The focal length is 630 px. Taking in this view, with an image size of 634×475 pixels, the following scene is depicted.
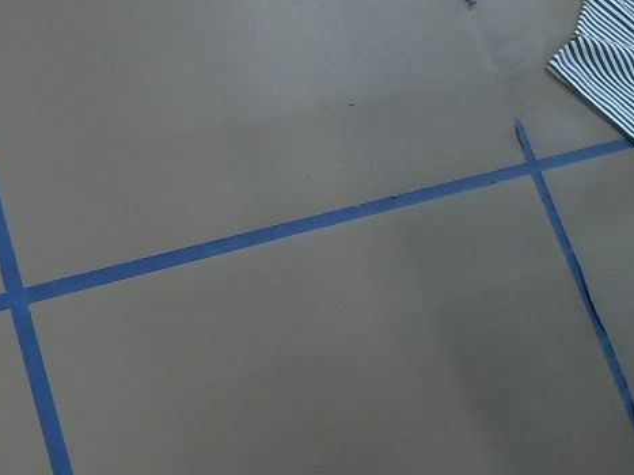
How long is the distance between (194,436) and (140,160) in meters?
0.178

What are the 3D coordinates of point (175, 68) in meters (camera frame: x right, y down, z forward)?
(-0.097, -0.117, 0.434)

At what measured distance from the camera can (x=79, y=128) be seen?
39.8 centimetres

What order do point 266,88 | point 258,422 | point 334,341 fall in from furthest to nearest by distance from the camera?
1. point 266,88
2. point 334,341
3. point 258,422

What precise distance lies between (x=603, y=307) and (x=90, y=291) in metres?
0.389

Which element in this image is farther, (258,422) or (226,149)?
(226,149)

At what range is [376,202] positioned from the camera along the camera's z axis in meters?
0.463

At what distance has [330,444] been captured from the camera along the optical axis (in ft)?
1.316

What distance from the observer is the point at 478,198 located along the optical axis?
0.498m

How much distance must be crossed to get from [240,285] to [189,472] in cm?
11.9

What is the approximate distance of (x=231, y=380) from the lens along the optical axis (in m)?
0.389

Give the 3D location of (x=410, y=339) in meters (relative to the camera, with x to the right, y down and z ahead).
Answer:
(0.065, 0.071, 0.443)

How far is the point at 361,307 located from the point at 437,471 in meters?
0.120

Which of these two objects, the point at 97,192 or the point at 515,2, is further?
the point at 515,2

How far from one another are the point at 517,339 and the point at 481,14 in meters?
0.277

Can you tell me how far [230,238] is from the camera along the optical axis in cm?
41.5

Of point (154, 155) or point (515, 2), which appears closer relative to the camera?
point (154, 155)

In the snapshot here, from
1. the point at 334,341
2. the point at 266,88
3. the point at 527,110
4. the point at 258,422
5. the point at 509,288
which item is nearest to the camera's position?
the point at 258,422

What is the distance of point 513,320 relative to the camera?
0.478m

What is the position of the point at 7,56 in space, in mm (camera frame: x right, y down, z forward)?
(-197, -116, 393)

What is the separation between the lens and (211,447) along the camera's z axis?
14.69 inches

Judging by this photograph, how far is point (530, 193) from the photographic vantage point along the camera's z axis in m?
0.518

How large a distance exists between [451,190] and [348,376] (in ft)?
0.550
